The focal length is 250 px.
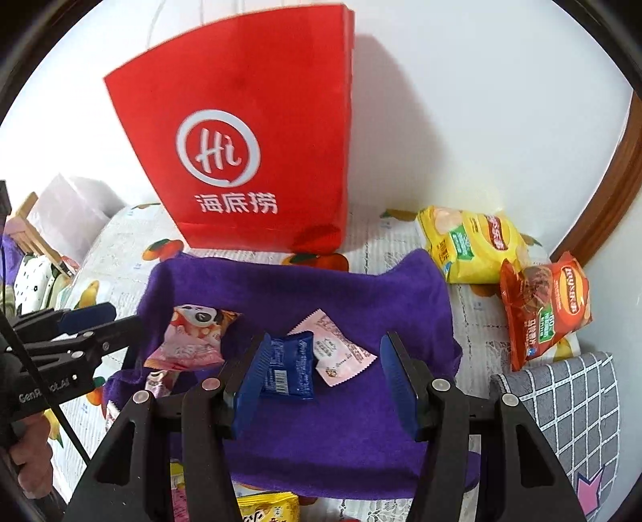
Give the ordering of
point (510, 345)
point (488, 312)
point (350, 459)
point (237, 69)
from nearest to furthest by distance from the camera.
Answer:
point (237, 69) → point (350, 459) → point (510, 345) → point (488, 312)

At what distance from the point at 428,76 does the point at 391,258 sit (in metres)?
0.236

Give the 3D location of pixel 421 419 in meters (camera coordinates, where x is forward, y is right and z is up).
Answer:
(0.063, 0.030, -0.046)

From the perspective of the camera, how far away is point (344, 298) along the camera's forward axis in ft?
0.833

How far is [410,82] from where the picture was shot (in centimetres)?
20.8

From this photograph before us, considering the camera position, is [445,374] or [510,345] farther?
[510,345]

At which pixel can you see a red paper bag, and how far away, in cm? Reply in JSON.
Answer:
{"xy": [257, 153], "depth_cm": 18.6}

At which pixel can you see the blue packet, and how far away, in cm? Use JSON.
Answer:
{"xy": [289, 370], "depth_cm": 20.1}

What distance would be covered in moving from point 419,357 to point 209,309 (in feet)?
0.692

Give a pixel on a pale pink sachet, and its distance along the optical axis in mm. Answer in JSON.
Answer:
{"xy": [337, 353], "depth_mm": 213}

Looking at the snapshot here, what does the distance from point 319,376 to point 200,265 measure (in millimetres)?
180

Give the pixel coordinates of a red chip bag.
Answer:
(546, 309)

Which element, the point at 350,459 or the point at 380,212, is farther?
the point at 380,212

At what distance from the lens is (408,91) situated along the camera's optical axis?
0.714 ft

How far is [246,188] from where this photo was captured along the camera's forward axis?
22.2 cm

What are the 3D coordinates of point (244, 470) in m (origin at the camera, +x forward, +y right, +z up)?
(0.159, -0.072, -0.175)

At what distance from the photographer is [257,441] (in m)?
0.180

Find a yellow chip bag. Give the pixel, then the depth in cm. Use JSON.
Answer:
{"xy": [470, 245], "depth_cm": 25.3}

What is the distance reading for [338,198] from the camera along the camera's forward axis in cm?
22.9

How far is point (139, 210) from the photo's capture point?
38.5 cm

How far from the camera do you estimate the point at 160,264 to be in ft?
0.847

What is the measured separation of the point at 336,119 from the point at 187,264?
0.227 m
